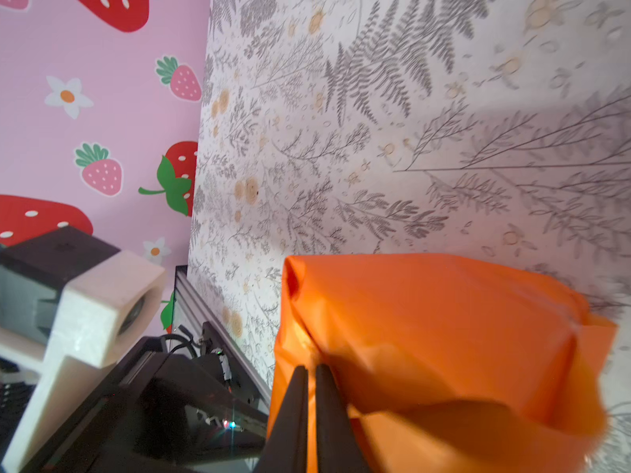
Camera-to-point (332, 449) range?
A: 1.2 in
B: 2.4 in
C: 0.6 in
B: 2.4 in
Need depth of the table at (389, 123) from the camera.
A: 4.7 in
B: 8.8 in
B: 8.8 in
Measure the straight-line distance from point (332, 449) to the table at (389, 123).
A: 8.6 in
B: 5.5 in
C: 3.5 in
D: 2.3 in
A: 8.6 in
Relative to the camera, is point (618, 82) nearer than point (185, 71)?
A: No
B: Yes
B: Yes
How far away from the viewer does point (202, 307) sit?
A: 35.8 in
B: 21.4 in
B: 21.4 in
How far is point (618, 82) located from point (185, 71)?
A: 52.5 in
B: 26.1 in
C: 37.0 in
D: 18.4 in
B: 26.1 in
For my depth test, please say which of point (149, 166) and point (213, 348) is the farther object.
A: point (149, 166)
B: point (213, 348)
A: point (149, 166)
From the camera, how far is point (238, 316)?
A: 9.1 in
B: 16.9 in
B: 16.9 in
